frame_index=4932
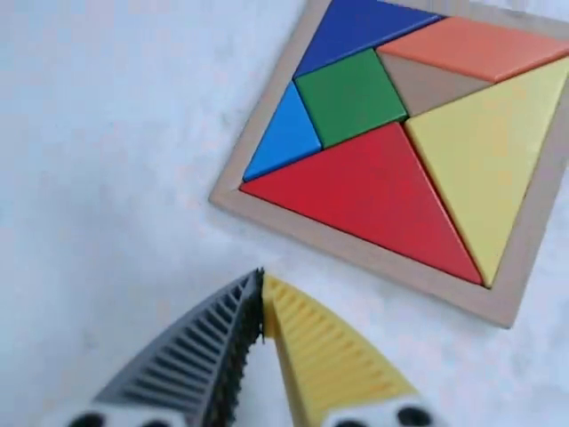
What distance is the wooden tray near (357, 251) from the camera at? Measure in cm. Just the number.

15.0

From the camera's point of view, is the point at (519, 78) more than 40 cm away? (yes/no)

no

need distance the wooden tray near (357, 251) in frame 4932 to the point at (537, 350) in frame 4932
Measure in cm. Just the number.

6.7

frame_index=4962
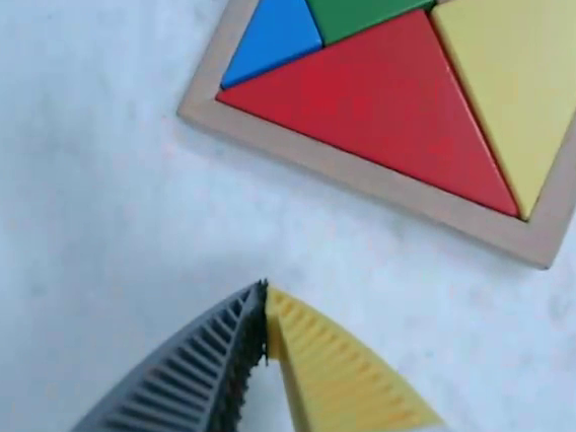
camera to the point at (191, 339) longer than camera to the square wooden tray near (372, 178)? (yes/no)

no

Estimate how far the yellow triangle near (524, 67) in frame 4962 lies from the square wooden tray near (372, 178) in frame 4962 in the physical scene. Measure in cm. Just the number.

5.8

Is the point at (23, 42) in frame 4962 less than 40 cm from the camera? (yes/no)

yes

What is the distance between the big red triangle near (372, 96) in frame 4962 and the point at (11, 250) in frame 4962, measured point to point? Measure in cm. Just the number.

13.2

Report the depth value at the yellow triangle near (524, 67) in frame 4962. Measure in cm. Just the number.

14.2

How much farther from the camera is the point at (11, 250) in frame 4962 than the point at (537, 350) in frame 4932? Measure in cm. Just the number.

2.4

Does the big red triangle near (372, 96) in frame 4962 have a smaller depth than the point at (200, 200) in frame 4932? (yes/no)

yes

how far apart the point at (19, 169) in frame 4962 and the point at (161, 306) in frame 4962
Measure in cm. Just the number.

7.2

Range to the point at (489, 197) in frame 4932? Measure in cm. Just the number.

14.9

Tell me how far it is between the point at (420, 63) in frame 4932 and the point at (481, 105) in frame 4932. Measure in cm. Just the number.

3.0

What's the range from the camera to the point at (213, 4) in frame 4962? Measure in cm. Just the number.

16.2

